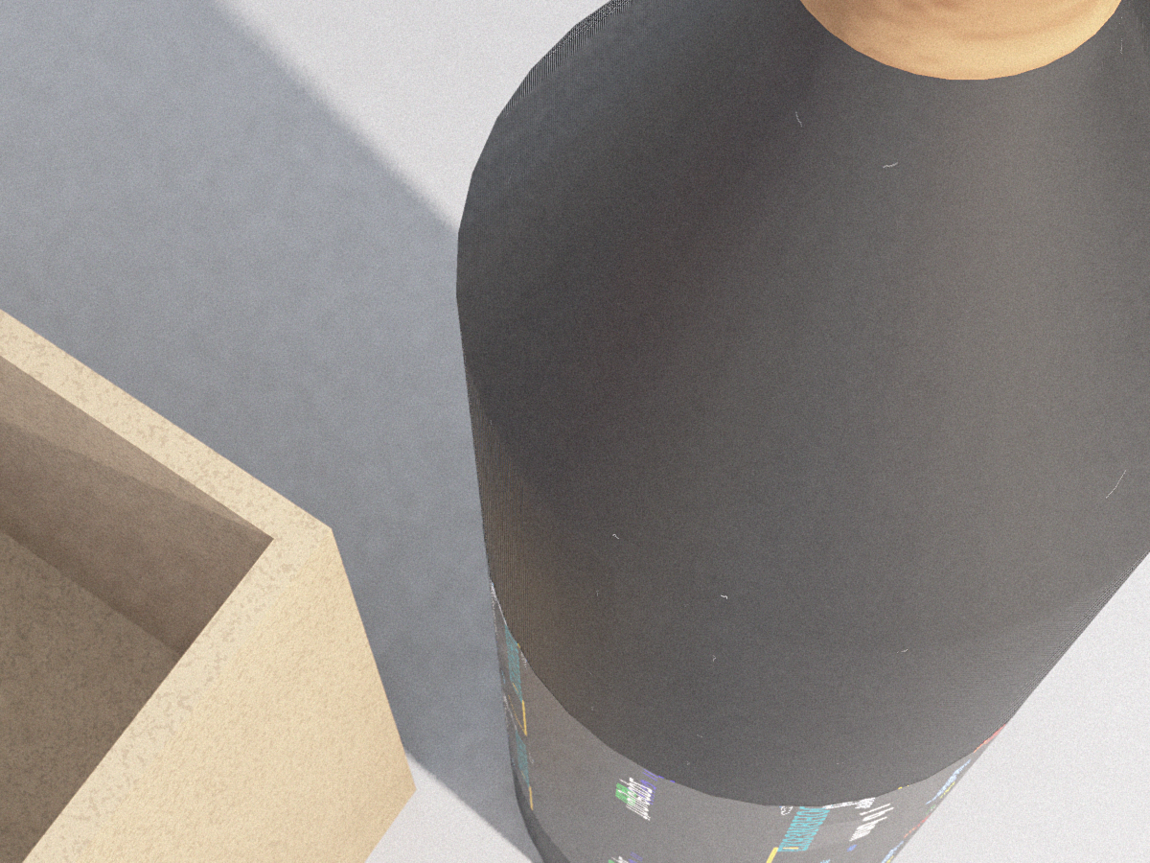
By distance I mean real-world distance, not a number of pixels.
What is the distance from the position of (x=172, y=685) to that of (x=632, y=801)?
0.244 ft

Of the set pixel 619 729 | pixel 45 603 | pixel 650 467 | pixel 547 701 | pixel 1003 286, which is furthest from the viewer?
pixel 45 603

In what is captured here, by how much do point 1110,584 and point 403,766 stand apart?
0.734ft

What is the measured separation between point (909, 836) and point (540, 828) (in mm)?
79

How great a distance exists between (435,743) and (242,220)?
138 mm

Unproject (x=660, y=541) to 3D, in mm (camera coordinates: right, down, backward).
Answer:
(9, 11, -204)

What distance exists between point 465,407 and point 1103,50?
31.1 cm

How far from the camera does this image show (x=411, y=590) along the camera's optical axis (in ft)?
1.482

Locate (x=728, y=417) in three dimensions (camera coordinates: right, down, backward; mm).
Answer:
(15, -1, -192)

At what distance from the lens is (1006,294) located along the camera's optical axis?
179 mm

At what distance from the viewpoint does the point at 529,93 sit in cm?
22.2

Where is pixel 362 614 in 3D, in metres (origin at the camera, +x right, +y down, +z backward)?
(-0.047, 0.041, -0.450)

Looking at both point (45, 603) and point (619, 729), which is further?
point (45, 603)

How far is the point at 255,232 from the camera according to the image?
48.6 cm

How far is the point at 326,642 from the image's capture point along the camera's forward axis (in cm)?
30.7

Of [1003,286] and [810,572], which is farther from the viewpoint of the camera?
[810,572]

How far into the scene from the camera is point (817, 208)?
0.572 feet

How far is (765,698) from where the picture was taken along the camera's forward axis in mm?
228

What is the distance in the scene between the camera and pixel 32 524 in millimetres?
413

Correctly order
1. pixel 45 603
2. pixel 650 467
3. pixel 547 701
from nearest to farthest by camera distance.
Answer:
pixel 650 467 < pixel 547 701 < pixel 45 603

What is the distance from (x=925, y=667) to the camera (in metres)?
0.214

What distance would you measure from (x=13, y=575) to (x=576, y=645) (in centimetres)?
23.7
